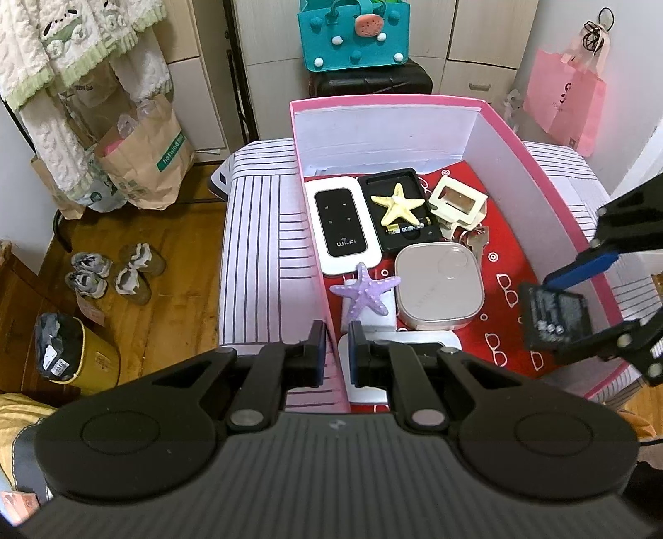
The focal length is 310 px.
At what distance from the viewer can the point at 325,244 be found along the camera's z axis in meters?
0.274

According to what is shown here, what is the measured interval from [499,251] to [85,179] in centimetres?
95.4

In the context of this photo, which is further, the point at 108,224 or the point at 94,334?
the point at 108,224

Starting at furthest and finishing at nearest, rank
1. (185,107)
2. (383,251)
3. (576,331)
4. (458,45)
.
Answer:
(185,107)
(458,45)
(383,251)
(576,331)

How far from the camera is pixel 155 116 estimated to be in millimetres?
837

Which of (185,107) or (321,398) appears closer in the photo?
(321,398)

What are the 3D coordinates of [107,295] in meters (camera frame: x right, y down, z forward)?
(-0.896, 0.153, 0.977)

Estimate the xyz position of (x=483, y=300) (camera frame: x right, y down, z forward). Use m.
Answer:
(0.119, 0.035, 0.225)

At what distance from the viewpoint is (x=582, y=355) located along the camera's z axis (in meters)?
0.133

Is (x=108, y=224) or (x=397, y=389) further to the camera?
(x=108, y=224)

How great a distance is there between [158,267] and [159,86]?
0.674 metres

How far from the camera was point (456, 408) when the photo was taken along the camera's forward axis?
0.224 ft

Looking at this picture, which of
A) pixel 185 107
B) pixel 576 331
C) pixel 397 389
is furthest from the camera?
pixel 185 107

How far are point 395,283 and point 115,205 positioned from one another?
1.162 m

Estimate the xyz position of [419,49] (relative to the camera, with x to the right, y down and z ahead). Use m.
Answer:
(0.300, -0.722, 0.878)

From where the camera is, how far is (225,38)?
37.62 inches

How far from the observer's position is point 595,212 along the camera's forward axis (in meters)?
0.350

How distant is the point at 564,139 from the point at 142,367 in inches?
61.00

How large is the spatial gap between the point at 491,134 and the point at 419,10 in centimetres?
82.2

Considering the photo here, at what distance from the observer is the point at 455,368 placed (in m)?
0.075

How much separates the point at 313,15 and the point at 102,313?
1.206 m

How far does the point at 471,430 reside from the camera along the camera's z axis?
0.171 ft

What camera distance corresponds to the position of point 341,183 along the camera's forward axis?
301 mm
